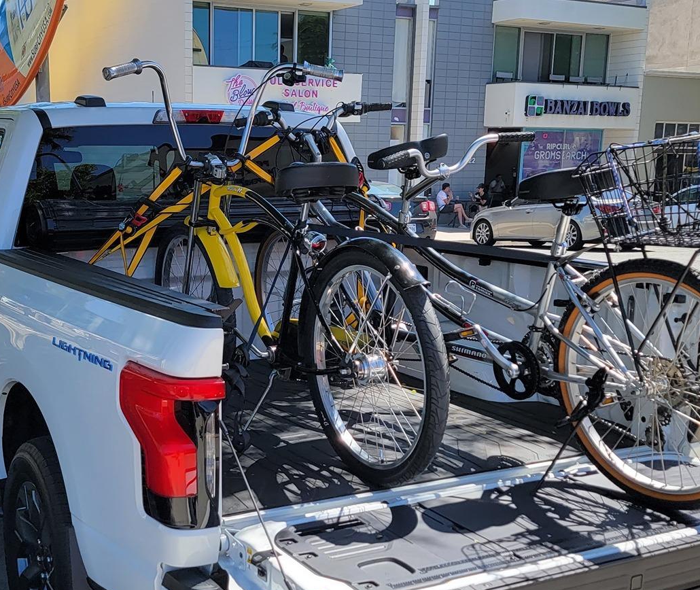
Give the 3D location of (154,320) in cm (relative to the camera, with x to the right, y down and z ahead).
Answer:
(-54, 7, 244)

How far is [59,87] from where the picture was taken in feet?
111

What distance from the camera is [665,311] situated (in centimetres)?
295

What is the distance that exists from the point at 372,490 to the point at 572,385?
2.83ft

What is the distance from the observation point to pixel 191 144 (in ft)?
15.4

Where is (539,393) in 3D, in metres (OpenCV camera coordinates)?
(0.85, 0.44, 3.96)

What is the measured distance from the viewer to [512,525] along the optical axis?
2806mm

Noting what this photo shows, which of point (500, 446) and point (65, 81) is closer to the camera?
point (500, 446)

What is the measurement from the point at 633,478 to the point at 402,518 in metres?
0.88

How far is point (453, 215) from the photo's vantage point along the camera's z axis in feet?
95.6

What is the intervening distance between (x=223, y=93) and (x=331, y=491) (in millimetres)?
23413

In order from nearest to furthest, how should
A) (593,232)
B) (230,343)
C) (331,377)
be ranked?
(230,343), (331,377), (593,232)

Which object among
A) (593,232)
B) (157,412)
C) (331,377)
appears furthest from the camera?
(593,232)

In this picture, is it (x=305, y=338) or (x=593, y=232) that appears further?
(x=593, y=232)

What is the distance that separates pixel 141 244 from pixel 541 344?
2129 millimetres

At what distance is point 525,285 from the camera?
441 cm

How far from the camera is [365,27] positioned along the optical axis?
2824cm

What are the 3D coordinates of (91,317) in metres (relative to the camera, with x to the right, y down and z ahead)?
(-0.79, 0.07, 2.69)

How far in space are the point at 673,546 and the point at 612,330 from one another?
2.78 feet

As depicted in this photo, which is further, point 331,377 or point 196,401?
point 331,377

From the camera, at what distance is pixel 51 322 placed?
2.86 meters

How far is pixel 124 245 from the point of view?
4.33 meters

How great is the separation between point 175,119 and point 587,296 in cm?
241
